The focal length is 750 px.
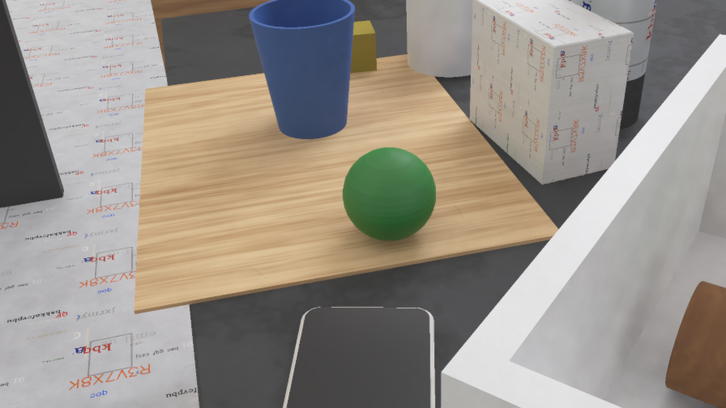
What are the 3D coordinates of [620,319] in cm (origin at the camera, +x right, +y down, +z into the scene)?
(11.1, 5.0, 32.4)

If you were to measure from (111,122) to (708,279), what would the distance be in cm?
194.8

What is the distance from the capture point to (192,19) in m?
0.858

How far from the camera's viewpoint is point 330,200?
0.506 metres

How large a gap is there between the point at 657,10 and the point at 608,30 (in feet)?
1.224

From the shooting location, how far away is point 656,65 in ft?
2.228

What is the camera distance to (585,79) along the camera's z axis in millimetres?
480

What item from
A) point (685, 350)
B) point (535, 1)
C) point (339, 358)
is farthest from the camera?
point (535, 1)

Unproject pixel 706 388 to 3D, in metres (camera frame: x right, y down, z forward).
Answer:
(0.146, 0.079, 0.319)

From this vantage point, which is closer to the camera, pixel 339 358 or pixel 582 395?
pixel 582 395

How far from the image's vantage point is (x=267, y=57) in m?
0.551

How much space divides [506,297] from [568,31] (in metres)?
0.300

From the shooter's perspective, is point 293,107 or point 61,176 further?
point 61,176

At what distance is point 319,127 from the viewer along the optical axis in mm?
578

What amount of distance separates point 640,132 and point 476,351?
0.504ft

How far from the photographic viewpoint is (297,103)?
56.4 centimetres

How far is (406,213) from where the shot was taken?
0.430m
